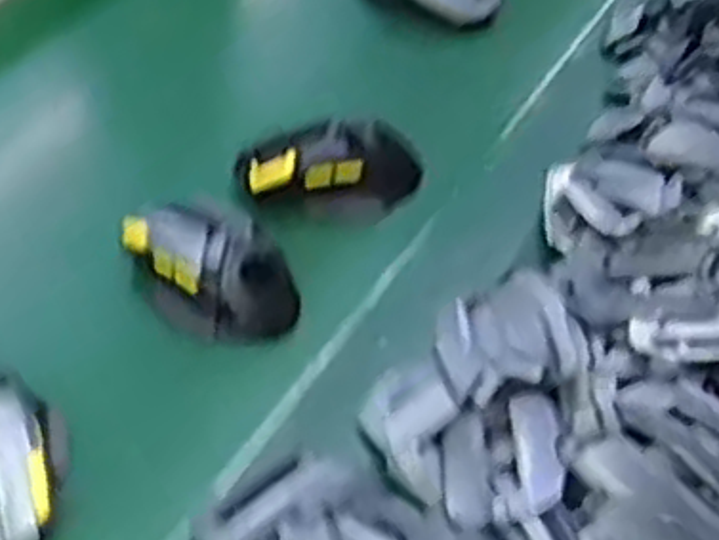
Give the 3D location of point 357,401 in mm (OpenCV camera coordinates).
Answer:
(-1, 68, 604)

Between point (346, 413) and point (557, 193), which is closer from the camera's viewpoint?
point (346, 413)

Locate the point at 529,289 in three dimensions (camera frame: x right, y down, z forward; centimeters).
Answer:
(9.0, 1.0, 63.2)

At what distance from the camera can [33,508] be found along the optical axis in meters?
0.54

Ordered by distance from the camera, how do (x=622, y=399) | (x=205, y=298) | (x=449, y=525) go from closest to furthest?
(x=449, y=525) < (x=622, y=399) < (x=205, y=298)

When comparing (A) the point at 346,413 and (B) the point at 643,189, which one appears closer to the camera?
(A) the point at 346,413

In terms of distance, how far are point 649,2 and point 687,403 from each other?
0.43 m

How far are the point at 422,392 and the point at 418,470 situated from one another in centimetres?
4.8

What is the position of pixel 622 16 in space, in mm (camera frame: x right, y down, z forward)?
(193, -187, 878)

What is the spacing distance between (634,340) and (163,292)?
260 mm

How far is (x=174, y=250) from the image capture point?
2.166 feet

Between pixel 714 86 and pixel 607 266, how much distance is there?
7.06 inches

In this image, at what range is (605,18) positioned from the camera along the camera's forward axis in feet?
2.86

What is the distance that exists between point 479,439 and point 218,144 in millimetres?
757

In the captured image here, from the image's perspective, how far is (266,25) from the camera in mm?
1443

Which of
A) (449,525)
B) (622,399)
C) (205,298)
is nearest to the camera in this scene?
(449,525)

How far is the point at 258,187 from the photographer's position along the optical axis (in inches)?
28.47

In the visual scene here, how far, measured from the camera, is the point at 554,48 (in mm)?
1078

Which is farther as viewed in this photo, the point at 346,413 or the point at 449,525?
the point at 346,413

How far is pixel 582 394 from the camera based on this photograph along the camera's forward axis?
1.963ft

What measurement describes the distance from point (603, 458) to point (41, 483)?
0.853ft

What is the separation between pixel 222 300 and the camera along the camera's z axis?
647 millimetres

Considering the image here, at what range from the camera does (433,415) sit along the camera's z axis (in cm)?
58.7
